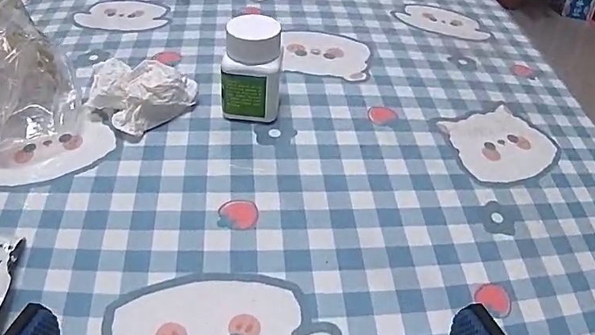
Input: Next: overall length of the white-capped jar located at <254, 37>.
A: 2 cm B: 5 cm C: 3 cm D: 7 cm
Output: D: 7 cm
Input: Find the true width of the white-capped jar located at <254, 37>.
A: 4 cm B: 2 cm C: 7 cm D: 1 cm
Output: A: 4 cm
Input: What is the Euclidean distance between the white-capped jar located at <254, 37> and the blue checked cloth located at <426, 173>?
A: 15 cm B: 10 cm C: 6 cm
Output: A: 15 cm
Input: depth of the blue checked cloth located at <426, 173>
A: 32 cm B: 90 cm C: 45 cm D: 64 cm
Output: A: 32 cm
